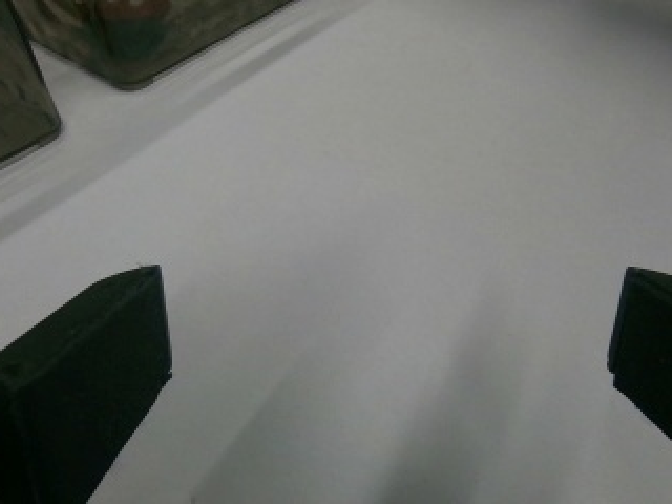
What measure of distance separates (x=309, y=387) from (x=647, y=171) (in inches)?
7.54

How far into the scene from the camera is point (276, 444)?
0.124 m

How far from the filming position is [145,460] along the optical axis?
119 mm

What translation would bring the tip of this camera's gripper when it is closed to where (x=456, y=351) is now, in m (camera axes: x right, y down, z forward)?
(0.026, 0.025, 0.032)

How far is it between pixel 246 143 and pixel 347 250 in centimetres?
6.9

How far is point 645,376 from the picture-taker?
75 millimetres

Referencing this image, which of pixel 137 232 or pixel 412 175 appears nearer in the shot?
pixel 137 232

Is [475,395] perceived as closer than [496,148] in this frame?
Yes

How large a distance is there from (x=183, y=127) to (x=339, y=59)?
95mm

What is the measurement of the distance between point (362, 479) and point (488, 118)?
17.8 cm

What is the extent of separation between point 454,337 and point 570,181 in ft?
0.342

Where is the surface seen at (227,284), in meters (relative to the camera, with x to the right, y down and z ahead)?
(-0.036, 0.011, 0.153)

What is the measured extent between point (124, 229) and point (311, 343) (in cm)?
7.9

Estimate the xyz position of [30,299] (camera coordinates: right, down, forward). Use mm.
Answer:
(-95, 15, 144)

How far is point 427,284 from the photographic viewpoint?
160mm

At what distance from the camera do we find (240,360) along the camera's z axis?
0.138 metres

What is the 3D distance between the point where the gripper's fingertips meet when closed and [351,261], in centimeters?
5.1

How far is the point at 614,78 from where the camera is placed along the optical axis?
26.2 centimetres

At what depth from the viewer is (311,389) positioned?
0.440ft

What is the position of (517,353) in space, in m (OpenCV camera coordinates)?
(0.059, 0.033, 0.147)

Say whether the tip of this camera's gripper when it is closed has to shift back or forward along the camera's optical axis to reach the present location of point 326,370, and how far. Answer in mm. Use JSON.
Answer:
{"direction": "forward", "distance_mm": 25}

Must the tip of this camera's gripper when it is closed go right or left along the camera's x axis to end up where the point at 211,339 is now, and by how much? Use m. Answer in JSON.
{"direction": "left", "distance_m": 0.051}

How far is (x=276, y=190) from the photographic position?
18.1 centimetres

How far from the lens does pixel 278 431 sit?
12.6 cm

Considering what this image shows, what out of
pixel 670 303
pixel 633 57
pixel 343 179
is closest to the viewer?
pixel 670 303

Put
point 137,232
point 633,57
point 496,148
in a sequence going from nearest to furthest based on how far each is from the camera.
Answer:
point 137,232 < point 496,148 < point 633,57

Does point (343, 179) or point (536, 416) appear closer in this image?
point (536, 416)
